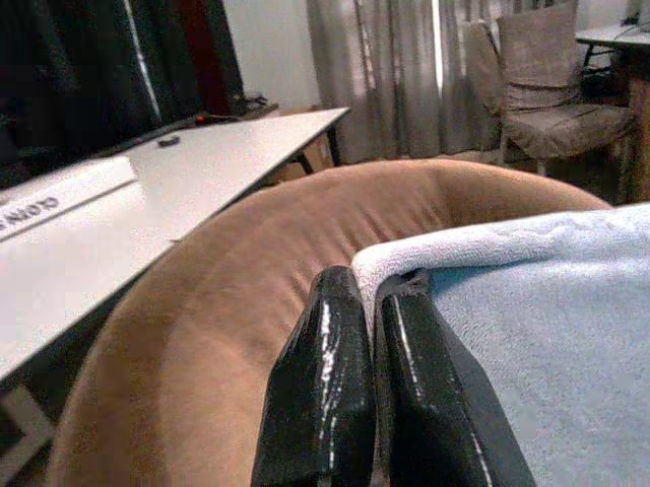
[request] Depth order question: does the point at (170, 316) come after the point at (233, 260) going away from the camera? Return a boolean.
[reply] false
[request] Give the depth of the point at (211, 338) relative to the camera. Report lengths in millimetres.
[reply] about 433 millimetres
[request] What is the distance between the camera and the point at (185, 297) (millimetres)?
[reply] about 456 millimetres
